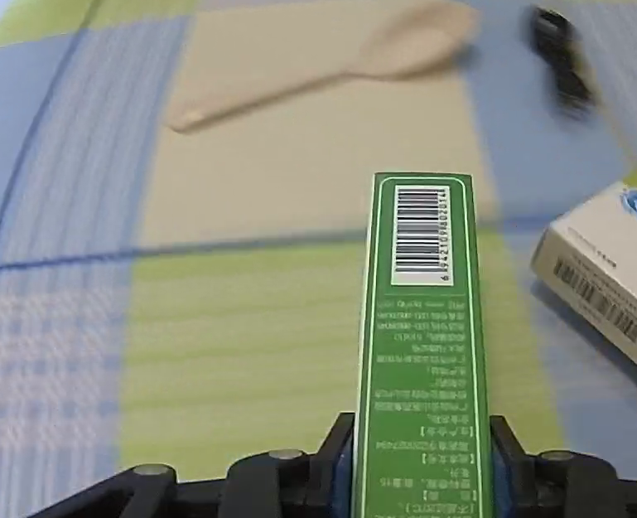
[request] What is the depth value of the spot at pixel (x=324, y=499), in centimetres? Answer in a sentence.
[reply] Relative to the camera, the spot at pixel (x=324, y=499) sits at a depth of 10.1 centimetres.
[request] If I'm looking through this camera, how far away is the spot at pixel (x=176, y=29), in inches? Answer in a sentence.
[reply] Along the camera's viewing axis, the spot at pixel (x=176, y=29) is 12.8 inches out.
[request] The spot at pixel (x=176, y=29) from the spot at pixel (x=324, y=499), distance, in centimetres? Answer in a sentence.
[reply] The 3D distance between the spot at pixel (x=176, y=29) and the spot at pixel (x=324, y=499) comes to 29.3 centimetres.
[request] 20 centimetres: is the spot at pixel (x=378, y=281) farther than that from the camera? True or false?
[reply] False
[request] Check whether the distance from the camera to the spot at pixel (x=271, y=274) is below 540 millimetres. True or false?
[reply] True
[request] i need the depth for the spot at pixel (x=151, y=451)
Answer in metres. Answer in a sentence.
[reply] The camera sees the spot at pixel (x=151, y=451) at a depth of 0.190 metres.
